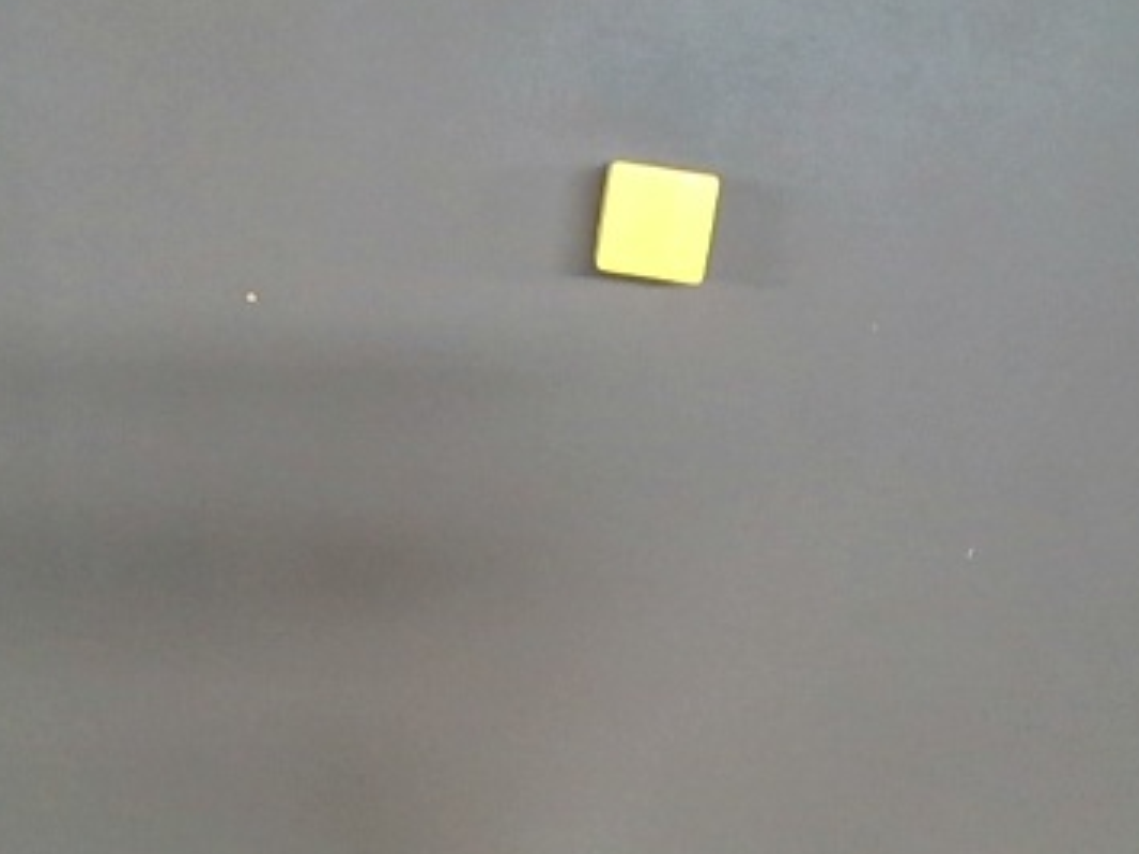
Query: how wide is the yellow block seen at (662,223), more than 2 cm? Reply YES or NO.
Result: YES
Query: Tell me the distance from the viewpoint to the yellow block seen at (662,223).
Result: The yellow block seen at (662,223) appears at a camera distance of 56.4 cm.
